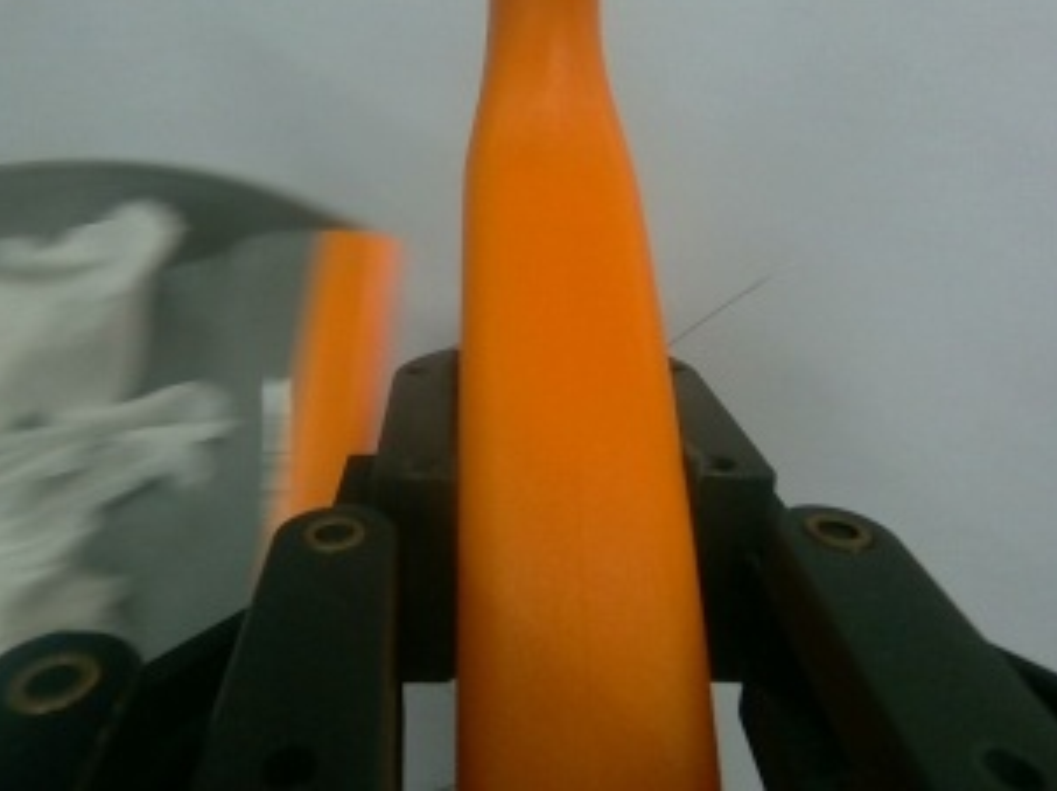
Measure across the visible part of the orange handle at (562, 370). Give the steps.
Actual size ~ 2.2 cm
Opposite edges: (463, 370), (666, 370)
Size in pixels = 666 - 463 = 203 px
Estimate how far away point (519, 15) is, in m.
0.113
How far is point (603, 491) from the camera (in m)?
0.076
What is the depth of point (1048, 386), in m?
0.151
